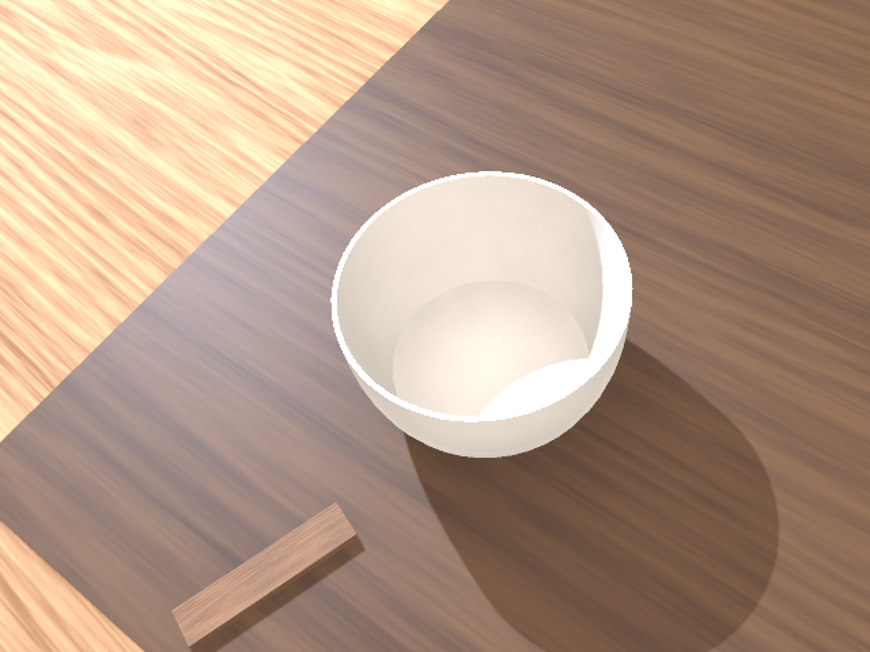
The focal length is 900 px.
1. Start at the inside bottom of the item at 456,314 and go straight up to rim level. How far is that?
about 5.2 centimetres
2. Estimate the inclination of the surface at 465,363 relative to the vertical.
about 90 deg
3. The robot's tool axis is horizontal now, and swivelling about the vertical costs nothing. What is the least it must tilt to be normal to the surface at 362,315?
about 11 deg
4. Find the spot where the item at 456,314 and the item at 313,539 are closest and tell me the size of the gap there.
about 3.6 centimetres
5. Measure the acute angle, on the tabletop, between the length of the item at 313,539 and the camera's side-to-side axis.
about 34 deg
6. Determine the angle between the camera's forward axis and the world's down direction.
about 33 deg
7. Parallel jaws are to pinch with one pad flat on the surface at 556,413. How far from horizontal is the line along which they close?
about 2 deg
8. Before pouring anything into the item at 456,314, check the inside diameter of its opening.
about 10.0 centimetres
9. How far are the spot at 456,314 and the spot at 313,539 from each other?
about 10.6 centimetres
